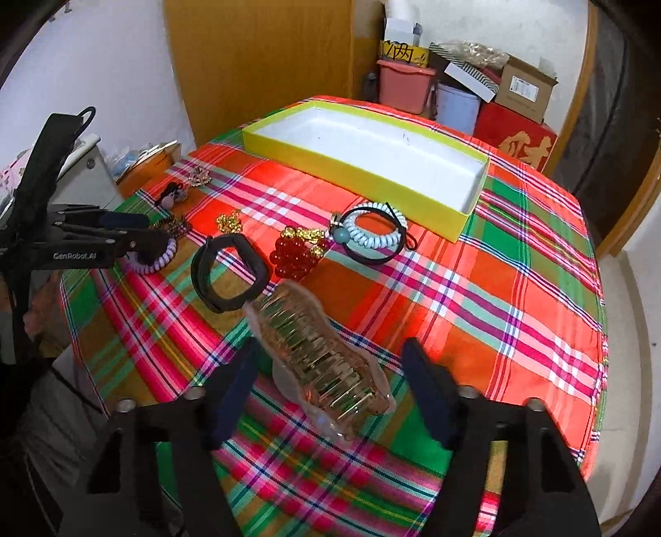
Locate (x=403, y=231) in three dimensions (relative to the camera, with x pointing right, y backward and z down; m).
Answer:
(0.059, -0.195, -0.036)

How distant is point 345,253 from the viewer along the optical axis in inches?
7.81

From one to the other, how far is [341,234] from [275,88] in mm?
835

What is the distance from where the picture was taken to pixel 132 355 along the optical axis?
0.144m

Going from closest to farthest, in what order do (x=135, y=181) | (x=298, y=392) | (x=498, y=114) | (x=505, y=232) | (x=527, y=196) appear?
(x=298, y=392) → (x=505, y=232) → (x=527, y=196) → (x=135, y=181) → (x=498, y=114)

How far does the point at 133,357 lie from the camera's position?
0.143 metres

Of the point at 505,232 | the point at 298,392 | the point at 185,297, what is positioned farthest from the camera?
the point at 505,232

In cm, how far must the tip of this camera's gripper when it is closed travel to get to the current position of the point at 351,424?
4.3

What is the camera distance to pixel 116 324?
0.157m

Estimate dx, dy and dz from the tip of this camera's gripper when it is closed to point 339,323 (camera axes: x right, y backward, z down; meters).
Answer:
(0.006, -0.035, -0.006)

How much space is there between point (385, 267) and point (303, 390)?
0.118 metres

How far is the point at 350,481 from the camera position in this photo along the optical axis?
0.107 m

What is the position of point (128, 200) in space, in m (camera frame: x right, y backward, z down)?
(-0.274, -0.256, -0.104)

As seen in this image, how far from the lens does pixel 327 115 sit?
1.135 ft

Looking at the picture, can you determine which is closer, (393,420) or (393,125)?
(393,420)

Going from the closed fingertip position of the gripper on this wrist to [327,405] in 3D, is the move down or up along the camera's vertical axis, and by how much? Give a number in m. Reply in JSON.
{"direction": "down", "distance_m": 0.017}

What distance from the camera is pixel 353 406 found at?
0.099m

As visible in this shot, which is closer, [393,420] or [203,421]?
[203,421]

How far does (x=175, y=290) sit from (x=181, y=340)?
0.147 ft

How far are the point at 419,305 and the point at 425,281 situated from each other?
0.022m

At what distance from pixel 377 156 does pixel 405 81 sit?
0.764 metres

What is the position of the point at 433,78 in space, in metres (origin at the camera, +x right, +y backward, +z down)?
(0.411, -0.706, -0.777)

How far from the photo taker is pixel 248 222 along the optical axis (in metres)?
0.220

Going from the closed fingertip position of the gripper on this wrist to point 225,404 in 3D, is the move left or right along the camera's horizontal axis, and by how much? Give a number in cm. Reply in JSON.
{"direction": "left", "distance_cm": 3.5}

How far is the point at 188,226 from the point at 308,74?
740 mm

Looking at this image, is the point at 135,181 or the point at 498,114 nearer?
the point at 135,181

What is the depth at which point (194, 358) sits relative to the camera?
148mm
